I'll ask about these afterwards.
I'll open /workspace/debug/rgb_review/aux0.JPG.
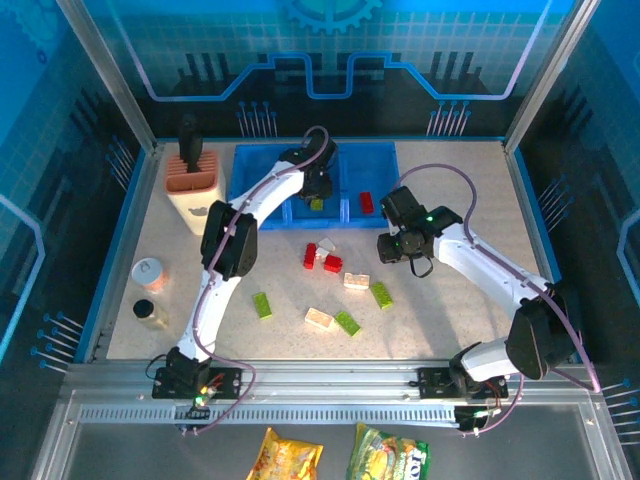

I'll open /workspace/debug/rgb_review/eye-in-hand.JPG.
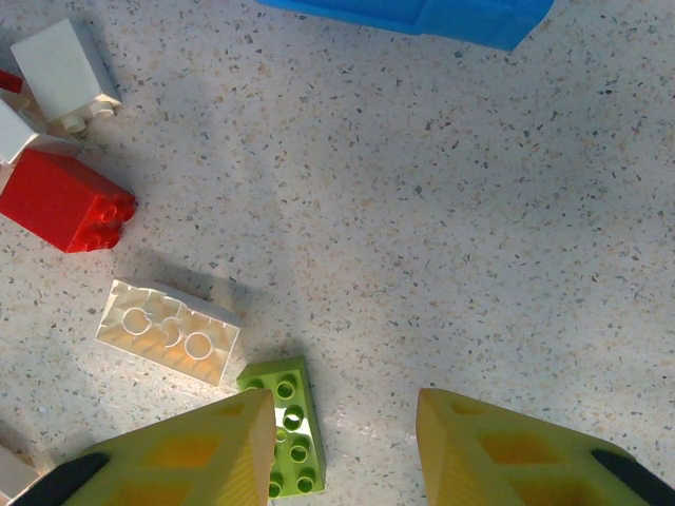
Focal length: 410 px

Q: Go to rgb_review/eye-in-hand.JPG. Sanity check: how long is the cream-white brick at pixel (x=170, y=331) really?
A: Approx. 6.3 cm
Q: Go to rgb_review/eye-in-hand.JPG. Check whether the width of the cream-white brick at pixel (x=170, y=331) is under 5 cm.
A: Yep
